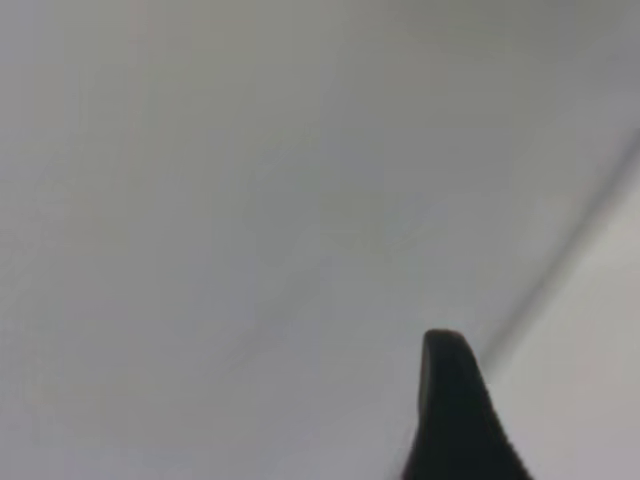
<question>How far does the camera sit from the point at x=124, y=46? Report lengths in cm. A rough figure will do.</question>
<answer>33 centimeters</answer>
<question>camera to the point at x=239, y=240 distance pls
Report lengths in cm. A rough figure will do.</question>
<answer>40 centimeters</answer>
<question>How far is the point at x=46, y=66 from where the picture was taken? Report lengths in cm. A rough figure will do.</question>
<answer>32 centimeters</answer>
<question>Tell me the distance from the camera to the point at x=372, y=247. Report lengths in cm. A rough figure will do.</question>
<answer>45 centimeters</answer>
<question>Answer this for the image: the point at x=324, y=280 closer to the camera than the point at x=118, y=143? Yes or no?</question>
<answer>No</answer>
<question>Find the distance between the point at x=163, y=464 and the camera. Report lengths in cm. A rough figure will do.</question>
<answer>44 centimeters</answer>
